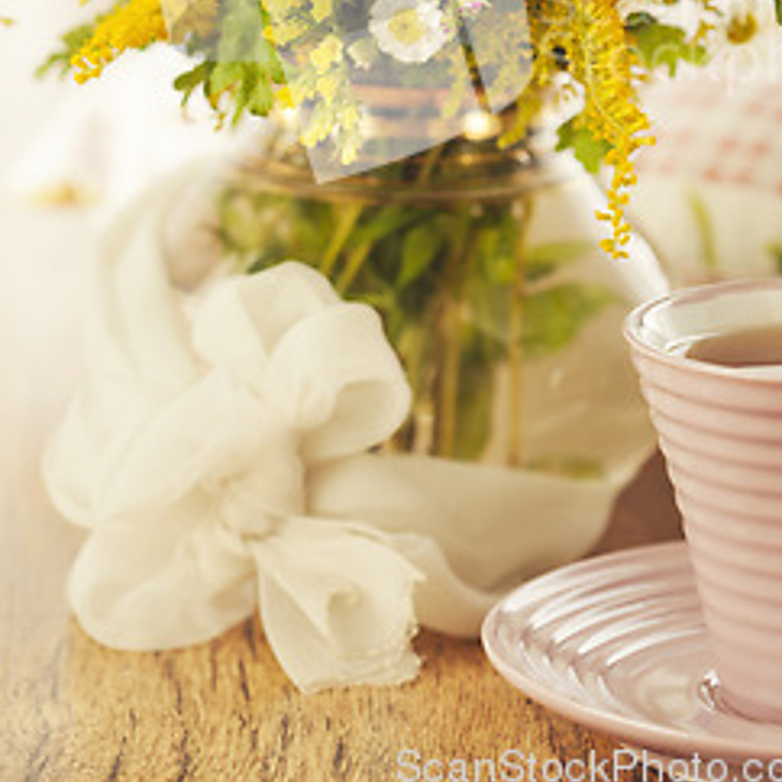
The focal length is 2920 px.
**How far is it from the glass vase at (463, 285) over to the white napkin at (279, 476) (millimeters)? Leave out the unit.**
59

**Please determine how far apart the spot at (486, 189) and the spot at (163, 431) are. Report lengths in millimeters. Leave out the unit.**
90

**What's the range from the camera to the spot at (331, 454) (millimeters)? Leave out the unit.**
650

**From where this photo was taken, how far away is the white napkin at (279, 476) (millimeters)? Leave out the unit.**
646

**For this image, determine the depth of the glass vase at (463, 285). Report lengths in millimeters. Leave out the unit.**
662

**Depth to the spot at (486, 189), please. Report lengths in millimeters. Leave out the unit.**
666

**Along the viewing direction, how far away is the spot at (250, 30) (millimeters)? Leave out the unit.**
613

